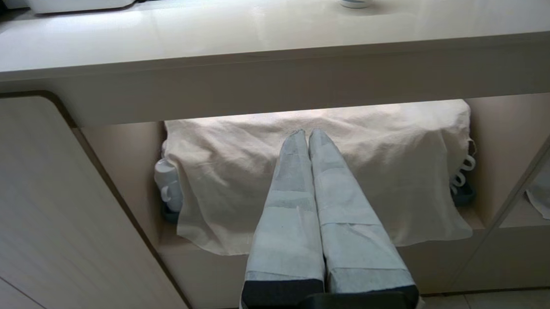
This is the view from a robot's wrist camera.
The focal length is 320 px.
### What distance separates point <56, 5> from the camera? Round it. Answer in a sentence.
The depth is 59 centimeters.

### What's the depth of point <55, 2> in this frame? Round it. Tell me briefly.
59 centimeters or so.

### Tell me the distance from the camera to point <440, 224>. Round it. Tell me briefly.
75 centimeters or so.

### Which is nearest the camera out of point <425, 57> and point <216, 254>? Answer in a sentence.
It's point <425, 57>.

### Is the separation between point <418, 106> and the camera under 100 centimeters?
yes

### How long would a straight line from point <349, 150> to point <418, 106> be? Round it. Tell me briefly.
approx 21 centimeters

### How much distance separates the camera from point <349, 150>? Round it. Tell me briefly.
Close to 73 centimeters.

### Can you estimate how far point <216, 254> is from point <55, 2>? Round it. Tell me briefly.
Somewhere around 61 centimeters.

